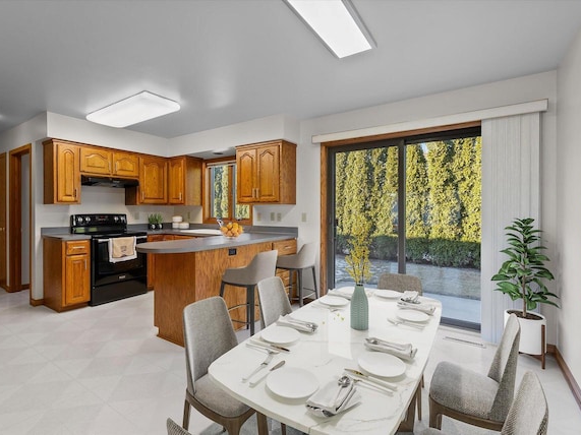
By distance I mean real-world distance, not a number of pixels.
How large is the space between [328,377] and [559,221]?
2.76 meters

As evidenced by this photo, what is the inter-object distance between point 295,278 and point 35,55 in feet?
11.5

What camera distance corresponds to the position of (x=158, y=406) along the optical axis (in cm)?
203

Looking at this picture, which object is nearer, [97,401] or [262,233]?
[97,401]

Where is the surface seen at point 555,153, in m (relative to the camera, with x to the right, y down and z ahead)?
(2.33, -0.56, 2.87)

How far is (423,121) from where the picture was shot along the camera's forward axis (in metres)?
3.39

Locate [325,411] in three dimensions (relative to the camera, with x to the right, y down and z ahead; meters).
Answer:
(0.10, 0.56, 0.91)

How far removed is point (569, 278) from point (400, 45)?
218 centimetres

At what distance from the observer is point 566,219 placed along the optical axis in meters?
2.55

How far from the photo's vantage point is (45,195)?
4.03 meters

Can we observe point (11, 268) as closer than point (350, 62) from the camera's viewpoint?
No

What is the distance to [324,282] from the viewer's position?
4131mm

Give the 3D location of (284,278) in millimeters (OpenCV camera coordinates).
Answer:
(-84, 792, 4050)

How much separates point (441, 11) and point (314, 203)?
8.27 ft

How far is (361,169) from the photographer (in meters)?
4.05

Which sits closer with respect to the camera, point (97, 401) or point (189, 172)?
point (97, 401)

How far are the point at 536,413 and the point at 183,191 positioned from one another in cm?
505

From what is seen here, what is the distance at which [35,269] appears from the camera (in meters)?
4.03

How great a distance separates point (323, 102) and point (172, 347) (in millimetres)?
3000

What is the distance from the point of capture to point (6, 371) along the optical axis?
2.38 metres

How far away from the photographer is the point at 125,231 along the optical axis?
4.81m

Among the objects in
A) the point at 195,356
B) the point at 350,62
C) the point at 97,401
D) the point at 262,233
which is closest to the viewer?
the point at 195,356

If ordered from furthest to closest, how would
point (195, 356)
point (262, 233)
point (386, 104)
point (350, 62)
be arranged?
point (262, 233), point (386, 104), point (350, 62), point (195, 356)
